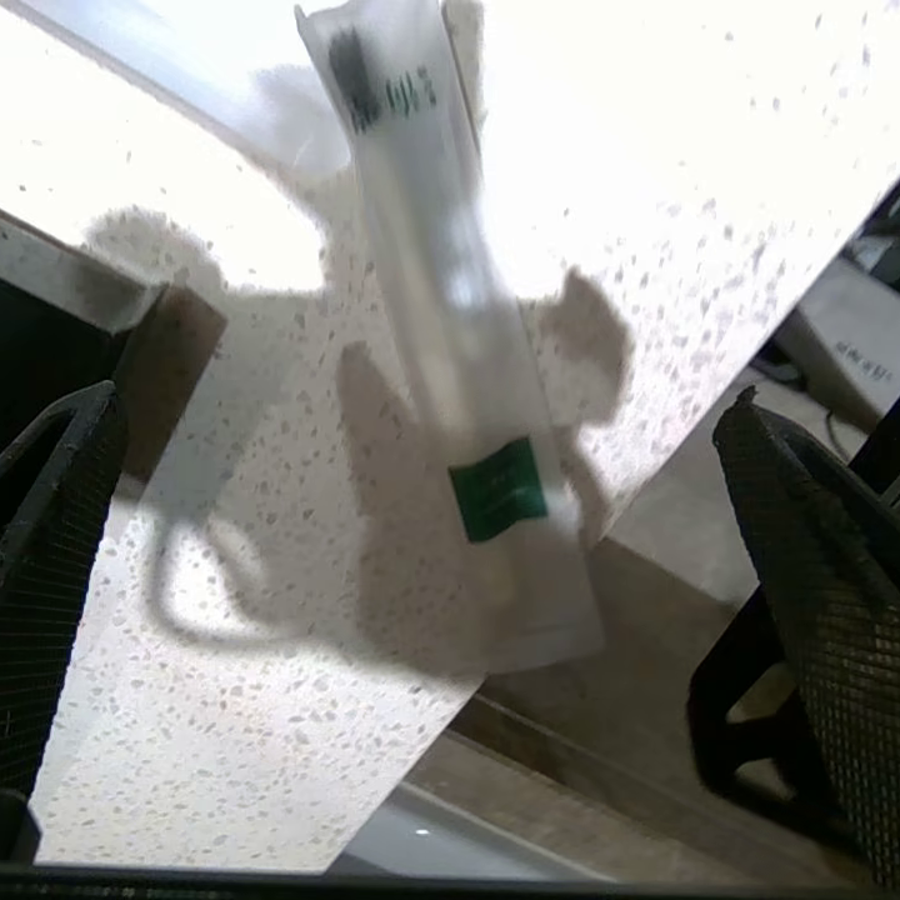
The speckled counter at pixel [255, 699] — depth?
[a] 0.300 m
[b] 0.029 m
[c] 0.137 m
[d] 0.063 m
[a] 0.300 m

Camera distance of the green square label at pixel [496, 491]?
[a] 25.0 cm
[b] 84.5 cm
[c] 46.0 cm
[a] 25.0 cm

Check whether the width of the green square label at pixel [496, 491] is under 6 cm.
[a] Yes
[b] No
[a] Yes

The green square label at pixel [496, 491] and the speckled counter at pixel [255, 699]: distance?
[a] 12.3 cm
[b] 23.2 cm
[a] 12.3 cm

